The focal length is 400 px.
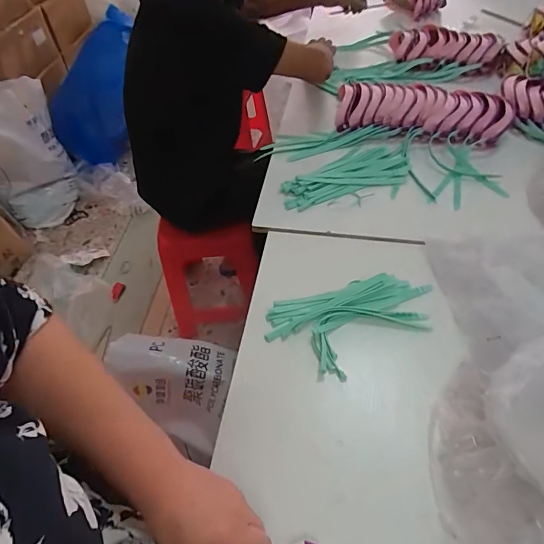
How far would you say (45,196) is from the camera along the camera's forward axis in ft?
5.990

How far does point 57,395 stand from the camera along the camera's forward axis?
34.0 cm

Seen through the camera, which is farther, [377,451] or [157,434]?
[377,451]

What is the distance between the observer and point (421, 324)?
591mm

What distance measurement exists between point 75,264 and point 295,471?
1.416m

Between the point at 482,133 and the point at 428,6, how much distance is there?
2.171 ft

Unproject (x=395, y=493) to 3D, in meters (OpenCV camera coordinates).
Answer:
(0.146, 0.262, 0.474)

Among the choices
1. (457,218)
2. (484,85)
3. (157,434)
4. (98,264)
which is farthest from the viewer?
(98,264)

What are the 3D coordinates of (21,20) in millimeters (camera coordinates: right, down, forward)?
(-1060, -1063, 1692)

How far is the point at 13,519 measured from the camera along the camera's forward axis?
7.91 inches

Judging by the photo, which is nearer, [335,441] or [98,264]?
[335,441]

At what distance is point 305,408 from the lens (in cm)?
53.6

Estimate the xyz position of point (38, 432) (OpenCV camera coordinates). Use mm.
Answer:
(-147, 101, 252)

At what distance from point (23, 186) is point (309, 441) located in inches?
70.75

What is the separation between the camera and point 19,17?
1684 millimetres

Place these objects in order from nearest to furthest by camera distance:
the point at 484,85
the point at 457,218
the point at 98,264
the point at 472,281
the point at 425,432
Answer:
the point at 425,432 < the point at 472,281 < the point at 457,218 < the point at 484,85 < the point at 98,264

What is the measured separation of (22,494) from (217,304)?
3.958 feet

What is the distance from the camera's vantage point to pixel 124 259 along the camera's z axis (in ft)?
5.597

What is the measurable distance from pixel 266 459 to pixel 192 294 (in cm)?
93.7

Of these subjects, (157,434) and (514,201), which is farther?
(514,201)

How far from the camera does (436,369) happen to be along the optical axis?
0.543 m

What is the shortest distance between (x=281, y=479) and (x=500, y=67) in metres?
1.070

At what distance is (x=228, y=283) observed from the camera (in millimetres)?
1371
